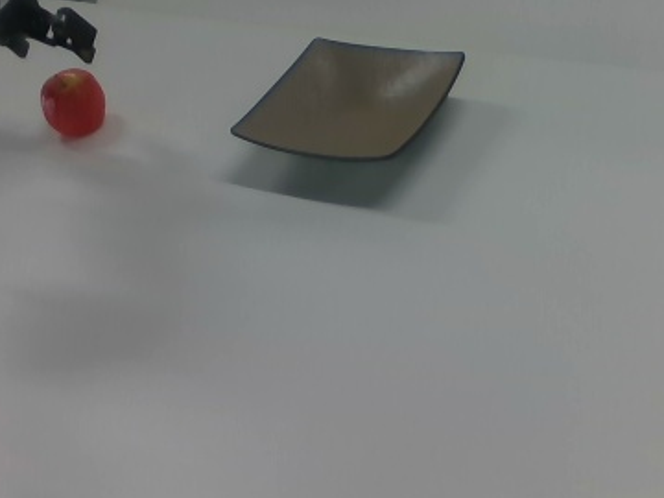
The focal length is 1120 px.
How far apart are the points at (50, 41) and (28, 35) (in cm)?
2.6
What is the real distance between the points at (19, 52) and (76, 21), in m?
0.134
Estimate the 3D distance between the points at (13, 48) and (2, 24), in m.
0.133
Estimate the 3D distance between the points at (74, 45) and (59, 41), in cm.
1.8
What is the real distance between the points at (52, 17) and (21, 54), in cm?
13.1
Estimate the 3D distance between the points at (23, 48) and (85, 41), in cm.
12.7
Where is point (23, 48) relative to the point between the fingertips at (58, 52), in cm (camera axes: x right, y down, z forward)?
-4.5, -0.5, 0.5
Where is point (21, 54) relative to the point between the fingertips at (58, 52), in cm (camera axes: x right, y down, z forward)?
-4.6, 0.2, 0.2
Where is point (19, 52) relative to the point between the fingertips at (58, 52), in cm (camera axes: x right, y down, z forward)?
-4.7, 0.0, -0.2
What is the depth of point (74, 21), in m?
1.285
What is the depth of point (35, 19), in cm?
126.7
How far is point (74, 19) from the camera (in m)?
1.283
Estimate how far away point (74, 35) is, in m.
1.284
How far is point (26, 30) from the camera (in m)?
1.287
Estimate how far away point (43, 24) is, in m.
1.277
